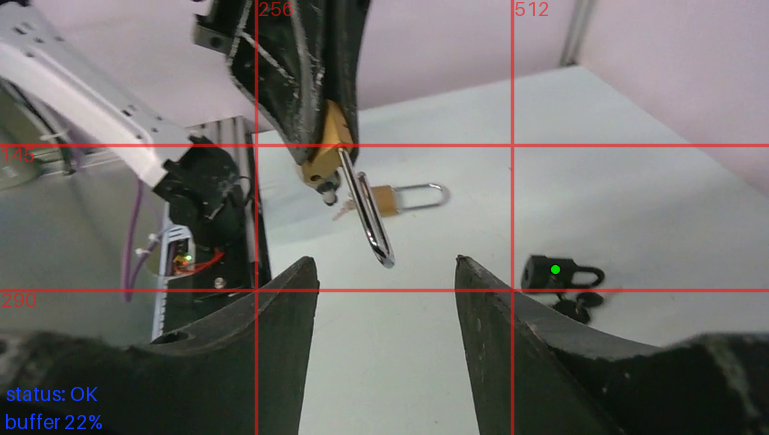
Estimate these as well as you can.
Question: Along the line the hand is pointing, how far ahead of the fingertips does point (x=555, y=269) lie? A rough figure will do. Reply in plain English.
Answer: I'd say 6 in.

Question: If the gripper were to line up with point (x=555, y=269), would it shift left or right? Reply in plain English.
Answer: Should be right.

